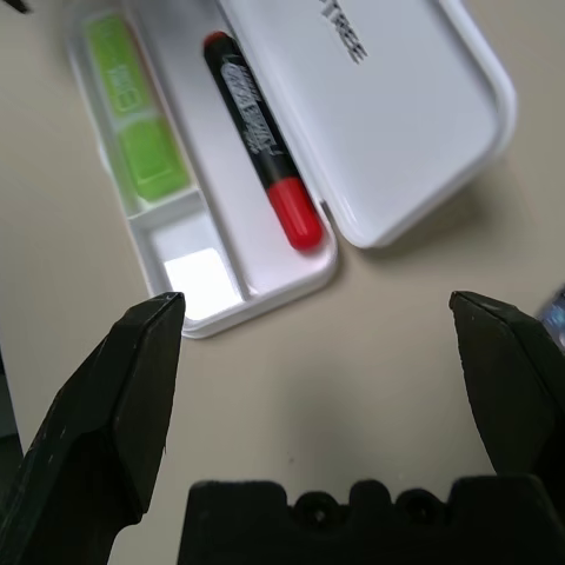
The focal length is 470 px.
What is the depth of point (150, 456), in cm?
9.1
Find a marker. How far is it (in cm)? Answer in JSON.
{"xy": [279, 175], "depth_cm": 21.5}
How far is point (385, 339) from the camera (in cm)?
20.9
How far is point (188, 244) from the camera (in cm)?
22.5
